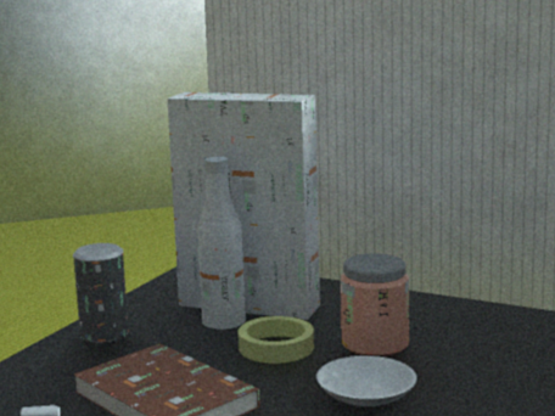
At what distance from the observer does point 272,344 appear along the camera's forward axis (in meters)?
1.23

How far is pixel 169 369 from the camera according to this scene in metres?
1.17

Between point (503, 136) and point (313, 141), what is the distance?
0.31m

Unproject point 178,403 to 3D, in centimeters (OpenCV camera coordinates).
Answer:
(-10.9, 21.4, 108.1)

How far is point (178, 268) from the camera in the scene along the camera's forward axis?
141.8 centimetres

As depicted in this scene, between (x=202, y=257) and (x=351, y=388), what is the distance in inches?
11.66

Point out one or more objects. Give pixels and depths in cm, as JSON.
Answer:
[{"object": "book", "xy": [167, 393], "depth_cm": 110.5}, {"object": "plug", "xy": [37, 414], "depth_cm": 108.9}, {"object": "bowl", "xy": [366, 380], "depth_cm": 116.8}, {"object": "can", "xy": [101, 293], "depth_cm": 128.3}]

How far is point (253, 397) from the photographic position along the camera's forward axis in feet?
3.64

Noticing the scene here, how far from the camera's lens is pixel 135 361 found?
1.19 m

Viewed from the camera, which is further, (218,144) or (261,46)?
(261,46)

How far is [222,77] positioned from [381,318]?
0.60 meters

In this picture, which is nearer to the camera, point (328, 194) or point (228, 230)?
point (228, 230)

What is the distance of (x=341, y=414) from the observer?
3.598 feet

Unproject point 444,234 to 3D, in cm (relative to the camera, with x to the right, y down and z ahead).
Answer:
(26.0, 4.0, 153.8)

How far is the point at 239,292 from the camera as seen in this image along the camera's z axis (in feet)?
4.41

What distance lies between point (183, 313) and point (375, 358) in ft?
1.11

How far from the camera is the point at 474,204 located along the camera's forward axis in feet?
4.93
